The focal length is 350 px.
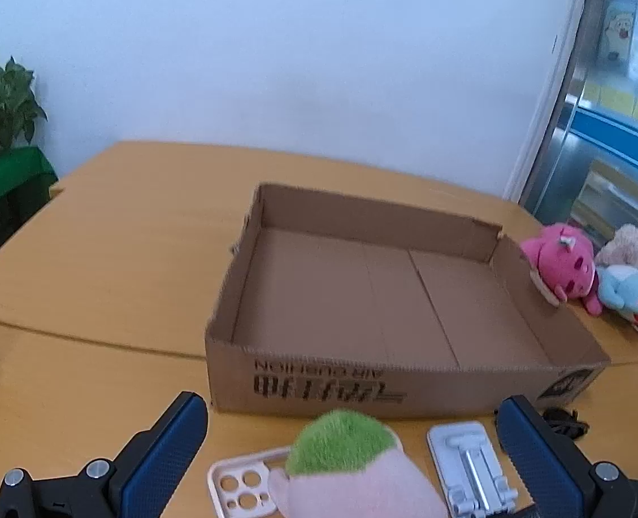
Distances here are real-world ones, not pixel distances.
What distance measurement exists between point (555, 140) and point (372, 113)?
65.1cm

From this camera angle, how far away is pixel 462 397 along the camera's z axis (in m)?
0.287

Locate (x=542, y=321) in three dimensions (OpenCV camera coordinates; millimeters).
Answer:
(326, 87, 428)

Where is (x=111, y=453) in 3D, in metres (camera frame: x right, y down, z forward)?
(-0.182, 0.157, 0.222)

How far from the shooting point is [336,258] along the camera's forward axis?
0.531m

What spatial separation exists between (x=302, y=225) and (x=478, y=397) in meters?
0.385

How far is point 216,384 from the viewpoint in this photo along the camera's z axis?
0.262 metres

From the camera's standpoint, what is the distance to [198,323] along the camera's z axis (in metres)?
0.368

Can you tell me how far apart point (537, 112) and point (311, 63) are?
0.753m

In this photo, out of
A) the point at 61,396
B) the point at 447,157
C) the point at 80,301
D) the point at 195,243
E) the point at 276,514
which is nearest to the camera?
the point at 276,514

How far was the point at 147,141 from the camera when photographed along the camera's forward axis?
3.084ft

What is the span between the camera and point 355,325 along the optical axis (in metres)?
0.410

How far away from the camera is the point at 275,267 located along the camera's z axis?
48.0 centimetres

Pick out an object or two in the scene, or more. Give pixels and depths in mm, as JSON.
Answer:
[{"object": "white wall", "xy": [291, 42], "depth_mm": 839}]

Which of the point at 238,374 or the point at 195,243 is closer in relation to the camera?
the point at 238,374

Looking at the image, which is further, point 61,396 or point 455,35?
point 455,35

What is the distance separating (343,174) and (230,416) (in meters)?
0.734

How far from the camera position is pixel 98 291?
37.7 centimetres
